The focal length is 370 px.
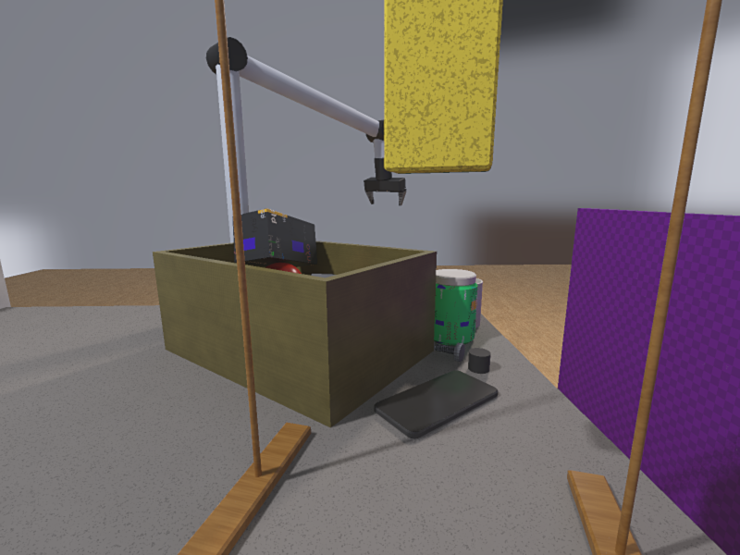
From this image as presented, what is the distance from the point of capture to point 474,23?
0.692 feet

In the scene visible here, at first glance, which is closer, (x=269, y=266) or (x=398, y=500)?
(x=398, y=500)

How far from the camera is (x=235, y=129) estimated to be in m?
0.736

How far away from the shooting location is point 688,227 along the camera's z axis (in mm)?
578

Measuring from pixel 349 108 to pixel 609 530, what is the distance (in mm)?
928

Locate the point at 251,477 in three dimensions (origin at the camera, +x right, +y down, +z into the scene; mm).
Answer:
(-106, 178, 326)

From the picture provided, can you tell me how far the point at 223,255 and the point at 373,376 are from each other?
1.275 feet

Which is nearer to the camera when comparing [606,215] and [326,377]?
[326,377]

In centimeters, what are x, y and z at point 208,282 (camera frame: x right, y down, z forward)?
(-22.5, 0.7, 51.2)

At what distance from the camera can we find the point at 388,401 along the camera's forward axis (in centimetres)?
45.2

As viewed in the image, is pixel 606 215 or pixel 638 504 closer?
pixel 638 504

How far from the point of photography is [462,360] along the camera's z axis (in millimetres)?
583

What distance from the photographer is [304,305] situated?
1.326 feet

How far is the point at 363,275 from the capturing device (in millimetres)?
430

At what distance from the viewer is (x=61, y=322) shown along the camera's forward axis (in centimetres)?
77.6

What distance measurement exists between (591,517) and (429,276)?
354mm

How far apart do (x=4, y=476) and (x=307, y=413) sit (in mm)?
286
